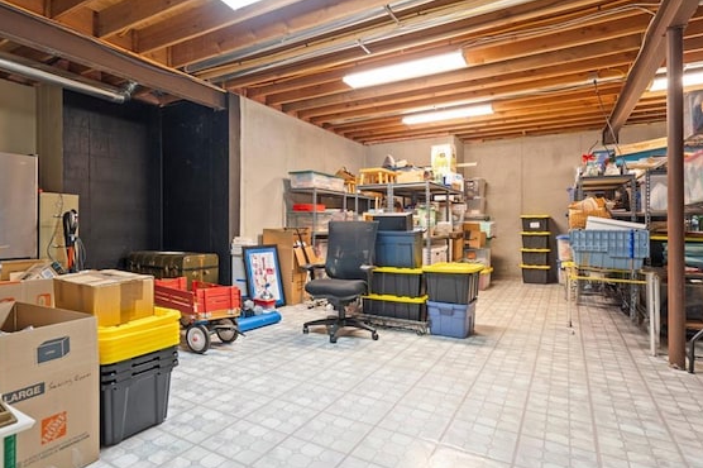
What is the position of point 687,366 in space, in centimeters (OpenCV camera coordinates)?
(256, 101, 287)

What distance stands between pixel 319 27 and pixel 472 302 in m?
3.05

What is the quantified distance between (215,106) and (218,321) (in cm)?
292

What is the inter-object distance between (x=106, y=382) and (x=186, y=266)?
2951mm

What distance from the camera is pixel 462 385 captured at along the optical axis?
2607 millimetres

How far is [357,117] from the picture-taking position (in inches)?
254

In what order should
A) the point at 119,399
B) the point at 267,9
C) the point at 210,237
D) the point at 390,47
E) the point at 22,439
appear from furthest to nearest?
1. the point at 210,237
2. the point at 390,47
3. the point at 267,9
4. the point at 119,399
5. the point at 22,439

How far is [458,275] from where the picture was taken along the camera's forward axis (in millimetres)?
3707

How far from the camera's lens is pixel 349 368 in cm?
292

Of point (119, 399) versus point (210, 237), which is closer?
point (119, 399)

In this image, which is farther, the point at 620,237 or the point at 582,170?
the point at 582,170

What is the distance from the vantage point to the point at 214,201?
199 inches

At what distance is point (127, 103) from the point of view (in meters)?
5.21

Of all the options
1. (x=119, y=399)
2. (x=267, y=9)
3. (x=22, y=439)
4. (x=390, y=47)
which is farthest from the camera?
(x=390, y=47)

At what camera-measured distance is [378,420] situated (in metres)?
2.13

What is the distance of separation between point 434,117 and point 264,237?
3.35 metres

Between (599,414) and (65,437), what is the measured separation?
2.74 meters

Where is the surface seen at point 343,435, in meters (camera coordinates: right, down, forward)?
(-0.04, 1.05, 1.98)

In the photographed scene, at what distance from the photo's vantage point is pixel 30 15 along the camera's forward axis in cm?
310

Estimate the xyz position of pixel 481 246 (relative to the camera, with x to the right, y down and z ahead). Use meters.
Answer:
(2.53, 0.23, 7.31)

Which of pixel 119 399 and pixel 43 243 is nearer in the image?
pixel 119 399

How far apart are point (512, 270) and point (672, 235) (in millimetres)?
5169

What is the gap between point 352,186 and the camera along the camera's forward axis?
6.72m
